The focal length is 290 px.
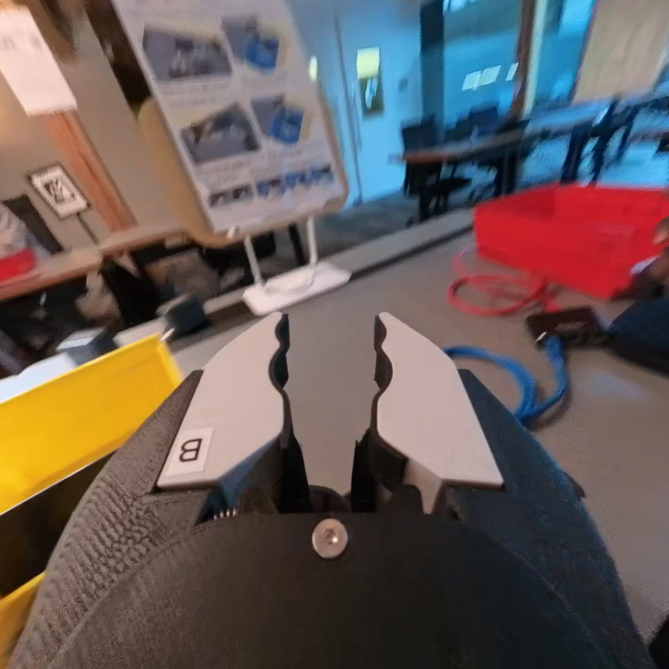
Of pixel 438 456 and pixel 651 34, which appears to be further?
pixel 651 34

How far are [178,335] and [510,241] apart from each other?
65.8 centimetres

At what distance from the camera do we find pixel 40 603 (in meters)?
0.045

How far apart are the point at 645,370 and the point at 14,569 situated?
1.994 ft

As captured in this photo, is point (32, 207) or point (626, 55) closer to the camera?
point (626, 55)

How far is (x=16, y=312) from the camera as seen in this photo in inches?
53.91

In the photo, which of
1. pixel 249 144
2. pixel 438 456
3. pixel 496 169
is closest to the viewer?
pixel 438 456

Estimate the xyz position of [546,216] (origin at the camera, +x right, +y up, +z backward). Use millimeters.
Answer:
(465, 260, -645)

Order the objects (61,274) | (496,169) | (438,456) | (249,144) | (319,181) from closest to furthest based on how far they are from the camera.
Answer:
(438,456)
(249,144)
(319,181)
(61,274)
(496,169)

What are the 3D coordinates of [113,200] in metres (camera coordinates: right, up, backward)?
(-1.639, 0.999, -2.166)

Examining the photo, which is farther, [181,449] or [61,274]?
[61,274]

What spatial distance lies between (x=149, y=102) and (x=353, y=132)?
5.185 metres

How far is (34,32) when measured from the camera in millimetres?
1695

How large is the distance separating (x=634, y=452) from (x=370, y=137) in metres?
5.748

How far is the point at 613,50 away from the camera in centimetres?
107.4

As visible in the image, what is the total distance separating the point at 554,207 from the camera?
64.0 centimetres

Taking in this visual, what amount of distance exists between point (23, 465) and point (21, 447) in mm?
22

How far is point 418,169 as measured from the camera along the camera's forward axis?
2.577 m

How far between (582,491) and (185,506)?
11.57 inches

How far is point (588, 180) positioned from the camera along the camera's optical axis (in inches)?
131.72

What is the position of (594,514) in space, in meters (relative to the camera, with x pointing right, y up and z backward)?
(0.191, -0.132, -0.214)

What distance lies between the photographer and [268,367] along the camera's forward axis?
0.093m

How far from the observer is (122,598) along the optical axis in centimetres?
4.2
